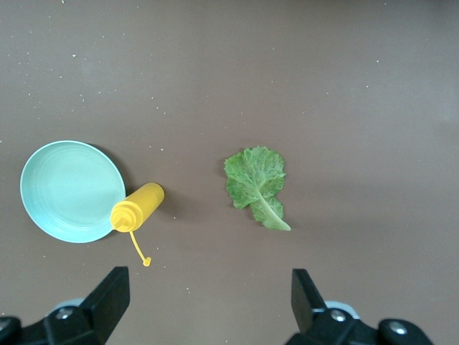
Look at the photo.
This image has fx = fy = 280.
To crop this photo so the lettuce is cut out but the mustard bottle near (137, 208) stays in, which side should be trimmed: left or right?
right
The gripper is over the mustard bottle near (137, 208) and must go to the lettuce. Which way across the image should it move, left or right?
right
